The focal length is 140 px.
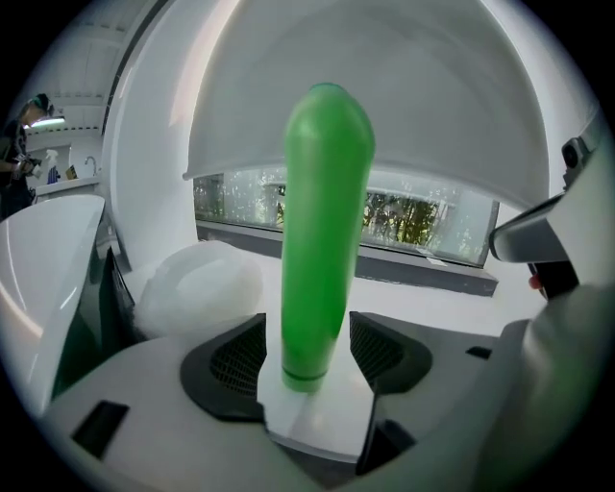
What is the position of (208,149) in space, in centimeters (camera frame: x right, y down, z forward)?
(-21.8, -20.7, 24.3)

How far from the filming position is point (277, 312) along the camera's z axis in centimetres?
19.7

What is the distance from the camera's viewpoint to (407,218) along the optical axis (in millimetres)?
380

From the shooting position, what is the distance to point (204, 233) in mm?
418

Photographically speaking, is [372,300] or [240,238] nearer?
[372,300]

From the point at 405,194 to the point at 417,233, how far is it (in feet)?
0.40

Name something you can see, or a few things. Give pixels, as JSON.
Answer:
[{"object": "bottle", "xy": [322, 232]}]

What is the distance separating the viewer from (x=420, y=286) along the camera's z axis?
0.26m

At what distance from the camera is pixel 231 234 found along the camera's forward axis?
383 millimetres

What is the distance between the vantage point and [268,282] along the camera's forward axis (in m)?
0.26

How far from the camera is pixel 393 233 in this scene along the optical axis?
397mm

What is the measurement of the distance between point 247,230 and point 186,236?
6.96 inches

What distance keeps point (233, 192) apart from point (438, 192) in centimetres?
73.1

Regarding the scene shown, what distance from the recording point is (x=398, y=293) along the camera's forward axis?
0.806 ft

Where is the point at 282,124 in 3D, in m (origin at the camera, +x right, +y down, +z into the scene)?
(-0.040, -0.185, 0.183)

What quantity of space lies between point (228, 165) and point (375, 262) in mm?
345

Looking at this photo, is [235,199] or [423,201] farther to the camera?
[235,199]
